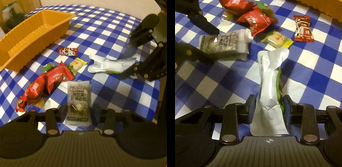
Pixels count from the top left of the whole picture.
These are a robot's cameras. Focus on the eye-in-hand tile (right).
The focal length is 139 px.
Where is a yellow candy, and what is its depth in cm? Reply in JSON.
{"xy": [277, 40], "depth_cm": 20.9}
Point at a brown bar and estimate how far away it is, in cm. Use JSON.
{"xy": [303, 29], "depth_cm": 22.0}
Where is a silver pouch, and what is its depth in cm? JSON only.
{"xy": [270, 81], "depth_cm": 14.4}
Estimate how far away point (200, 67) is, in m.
0.201
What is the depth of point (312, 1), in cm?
25.0
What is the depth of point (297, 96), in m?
0.175
